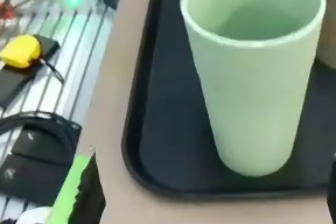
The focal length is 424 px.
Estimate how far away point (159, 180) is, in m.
0.343
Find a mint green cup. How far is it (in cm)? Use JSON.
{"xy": [253, 61], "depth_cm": 22.9}
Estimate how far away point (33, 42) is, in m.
0.666
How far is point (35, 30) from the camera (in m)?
0.738
